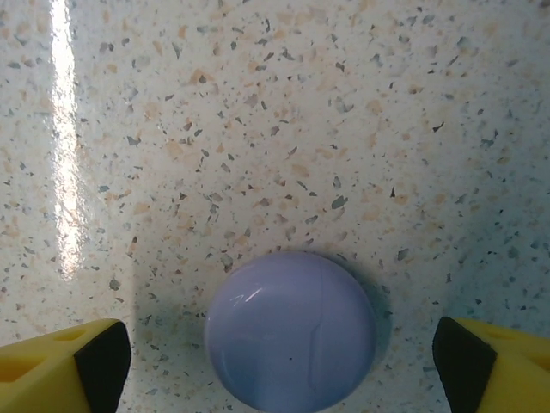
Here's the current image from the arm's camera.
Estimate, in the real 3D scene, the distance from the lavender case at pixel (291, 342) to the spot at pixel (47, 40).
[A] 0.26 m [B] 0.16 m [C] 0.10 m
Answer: [C] 0.10 m
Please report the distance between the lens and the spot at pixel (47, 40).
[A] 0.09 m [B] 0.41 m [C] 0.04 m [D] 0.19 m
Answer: [A] 0.09 m
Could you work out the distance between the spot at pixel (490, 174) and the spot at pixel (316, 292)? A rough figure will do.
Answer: 0.06 m
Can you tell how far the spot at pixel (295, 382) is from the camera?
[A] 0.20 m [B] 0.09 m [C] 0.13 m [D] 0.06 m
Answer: [B] 0.09 m
